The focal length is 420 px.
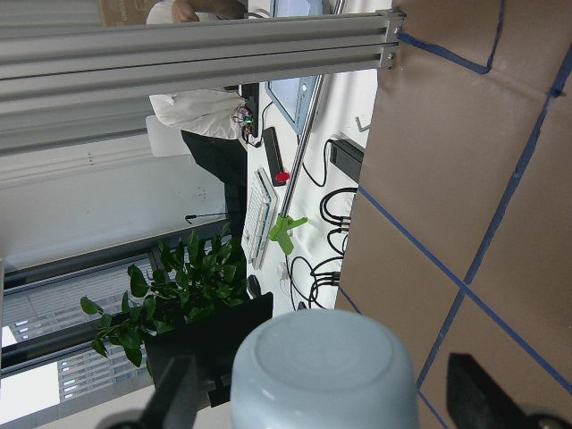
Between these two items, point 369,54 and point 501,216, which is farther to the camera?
point 369,54

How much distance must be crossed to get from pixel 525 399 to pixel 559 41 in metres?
0.383

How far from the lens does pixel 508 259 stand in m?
0.451

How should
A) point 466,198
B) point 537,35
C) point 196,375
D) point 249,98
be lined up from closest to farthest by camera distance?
point 196,375, point 537,35, point 466,198, point 249,98

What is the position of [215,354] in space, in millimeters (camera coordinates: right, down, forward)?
(-183, 355, 1055)

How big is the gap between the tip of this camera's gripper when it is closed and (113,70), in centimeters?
34.6

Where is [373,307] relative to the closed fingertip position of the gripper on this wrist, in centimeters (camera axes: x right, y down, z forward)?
(13.8, 10.5, 57.3)

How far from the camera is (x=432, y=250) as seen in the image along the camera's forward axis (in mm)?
560

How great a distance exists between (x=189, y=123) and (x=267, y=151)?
1.852ft

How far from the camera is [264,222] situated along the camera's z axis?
4.272 feet

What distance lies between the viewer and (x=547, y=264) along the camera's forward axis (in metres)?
0.411

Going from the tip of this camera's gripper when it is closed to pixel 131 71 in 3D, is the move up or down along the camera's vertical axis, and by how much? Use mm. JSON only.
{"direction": "up", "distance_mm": 194}

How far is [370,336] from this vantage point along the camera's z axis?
0.422ft

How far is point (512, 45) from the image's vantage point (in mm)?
390

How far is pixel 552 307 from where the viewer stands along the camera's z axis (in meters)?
0.417

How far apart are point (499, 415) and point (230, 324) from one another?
37.17 inches

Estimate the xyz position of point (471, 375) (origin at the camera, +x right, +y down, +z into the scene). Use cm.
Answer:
(5.6, 4.9, 12.7)

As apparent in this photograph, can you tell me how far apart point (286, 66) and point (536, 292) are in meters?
0.360

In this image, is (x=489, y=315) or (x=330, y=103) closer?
(x=489, y=315)

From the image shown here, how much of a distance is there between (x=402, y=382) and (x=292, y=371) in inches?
1.25

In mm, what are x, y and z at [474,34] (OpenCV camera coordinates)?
(190, -184, 423)

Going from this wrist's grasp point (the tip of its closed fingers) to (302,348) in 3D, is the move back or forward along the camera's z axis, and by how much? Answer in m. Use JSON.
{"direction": "back", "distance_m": 0.034}

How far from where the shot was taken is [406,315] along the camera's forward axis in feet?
2.128

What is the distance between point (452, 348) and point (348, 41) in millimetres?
423

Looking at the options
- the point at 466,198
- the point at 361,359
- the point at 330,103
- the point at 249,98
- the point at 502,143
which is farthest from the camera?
the point at 249,98

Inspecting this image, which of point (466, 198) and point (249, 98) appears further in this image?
point (249, 98)

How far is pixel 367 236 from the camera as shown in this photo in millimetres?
694
